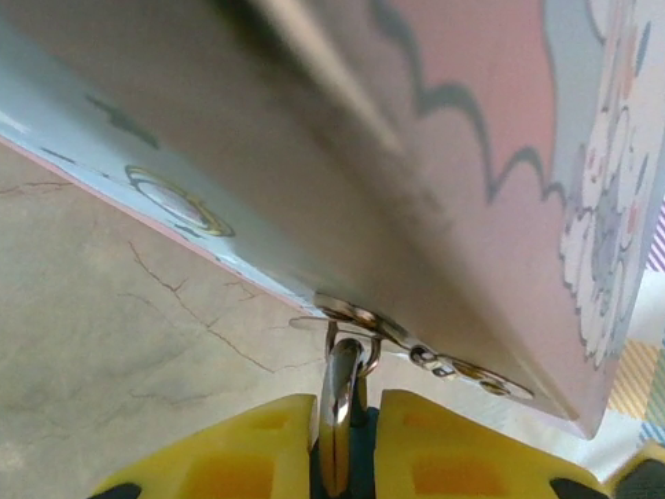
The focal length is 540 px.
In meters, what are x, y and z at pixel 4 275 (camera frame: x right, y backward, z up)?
(-0.051, -0.083, -0.004)

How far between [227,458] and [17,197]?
0.165 feet

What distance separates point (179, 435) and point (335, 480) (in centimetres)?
6.3

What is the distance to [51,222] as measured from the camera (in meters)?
0.087

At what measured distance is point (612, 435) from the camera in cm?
64.6

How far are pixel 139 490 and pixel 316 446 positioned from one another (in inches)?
0.89

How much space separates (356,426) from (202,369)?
0.191 ft

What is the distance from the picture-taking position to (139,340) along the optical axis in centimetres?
10.8

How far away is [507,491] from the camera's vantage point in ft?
0.212

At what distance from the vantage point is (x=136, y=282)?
0.340 ft

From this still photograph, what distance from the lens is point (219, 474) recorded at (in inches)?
2.84

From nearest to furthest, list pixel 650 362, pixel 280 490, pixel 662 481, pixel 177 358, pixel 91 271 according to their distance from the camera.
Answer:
pixel 280 490 < pixel 91 271 < pixel 177 358 < pixel 662 481 < pixel 650 362

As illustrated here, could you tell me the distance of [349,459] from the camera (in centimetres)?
7.3

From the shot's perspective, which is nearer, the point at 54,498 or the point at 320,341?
the point at 54,498

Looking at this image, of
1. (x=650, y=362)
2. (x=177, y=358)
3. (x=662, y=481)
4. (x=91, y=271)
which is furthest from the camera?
(x=650, y=362)

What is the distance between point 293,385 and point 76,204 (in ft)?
0.282

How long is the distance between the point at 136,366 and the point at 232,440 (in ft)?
0.138

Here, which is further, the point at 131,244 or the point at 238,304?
the point at 238,304

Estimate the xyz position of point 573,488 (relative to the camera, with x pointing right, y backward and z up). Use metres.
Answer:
(0.027, -0.062, -0.027)

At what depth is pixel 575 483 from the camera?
0.207 feet

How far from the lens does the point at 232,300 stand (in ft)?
0.416

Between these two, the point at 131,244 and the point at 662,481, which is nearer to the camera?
the point at 131,244

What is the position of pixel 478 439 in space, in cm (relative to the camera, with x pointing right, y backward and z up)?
(2.0, -7.4, -2.6)
